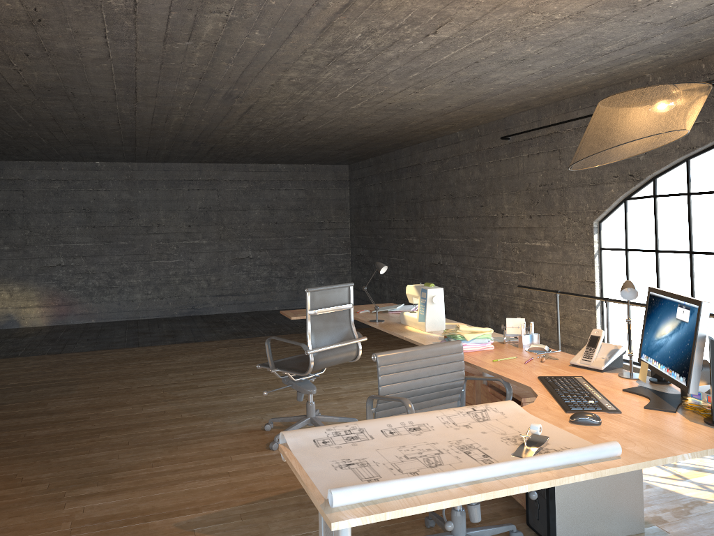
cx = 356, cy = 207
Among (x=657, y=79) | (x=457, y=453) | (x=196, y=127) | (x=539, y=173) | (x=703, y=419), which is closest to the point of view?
(x=457, y=453)

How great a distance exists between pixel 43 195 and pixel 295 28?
308 inches

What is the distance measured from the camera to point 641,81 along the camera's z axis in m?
4.84

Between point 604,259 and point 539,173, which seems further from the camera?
point 604,259

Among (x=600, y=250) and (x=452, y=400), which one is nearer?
(x=452, y=400)

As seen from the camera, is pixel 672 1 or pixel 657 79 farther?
pixel 657 79

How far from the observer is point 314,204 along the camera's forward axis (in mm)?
11246

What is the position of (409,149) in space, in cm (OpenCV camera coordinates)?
(76, -86, 893)

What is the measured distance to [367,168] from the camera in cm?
1054

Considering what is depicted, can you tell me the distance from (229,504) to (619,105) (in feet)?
8.60

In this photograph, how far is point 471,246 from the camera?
731 centimetres

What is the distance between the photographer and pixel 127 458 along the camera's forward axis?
149 inches

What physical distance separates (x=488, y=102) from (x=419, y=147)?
2.87 m

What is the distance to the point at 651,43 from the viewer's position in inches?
155

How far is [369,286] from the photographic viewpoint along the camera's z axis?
415 inches

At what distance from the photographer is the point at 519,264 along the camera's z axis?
640 cm

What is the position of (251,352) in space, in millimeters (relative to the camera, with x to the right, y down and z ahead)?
(-1180, 1614, 6875)

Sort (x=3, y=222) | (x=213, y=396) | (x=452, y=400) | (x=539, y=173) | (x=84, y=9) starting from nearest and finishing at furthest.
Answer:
1. (x=452, y=400)
2. (x=84, y=9)
3. (x=213, y=396)
4. (x=539, y=173)
5. (x=3, y=222)

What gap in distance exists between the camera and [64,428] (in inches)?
173

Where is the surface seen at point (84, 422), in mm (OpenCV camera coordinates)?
(-1997, 1571, 4514)

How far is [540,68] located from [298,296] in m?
7.48

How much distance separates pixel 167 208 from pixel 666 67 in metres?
8.06

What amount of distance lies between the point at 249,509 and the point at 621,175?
379cm
